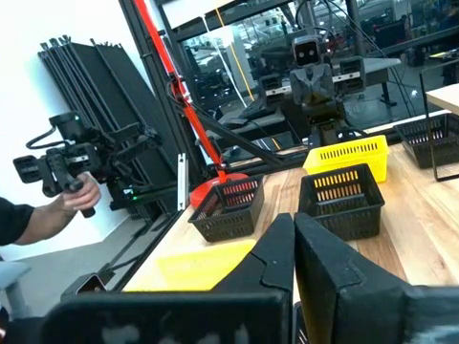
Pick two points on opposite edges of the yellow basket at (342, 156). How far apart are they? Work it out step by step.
Actual size ≈ 13.6 cm
Edge pixels: (307, 155), (387, 159)
Size in the image = √((387 - 307)² + (159 - 155)²) = 80 px
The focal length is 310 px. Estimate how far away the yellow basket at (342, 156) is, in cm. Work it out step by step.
Distance from the camera = focal length · actual size / size in the image = 310 · 13.6 / 80 = 52.7 cm
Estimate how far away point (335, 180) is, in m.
0.512
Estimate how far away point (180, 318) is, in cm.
3.5
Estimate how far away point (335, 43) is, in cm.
56.6
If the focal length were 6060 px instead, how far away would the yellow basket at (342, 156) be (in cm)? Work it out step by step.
Distance from the camera = focal length · actual size / size in the image = 6060 · 13.6 / 80 = 1030.2 cm
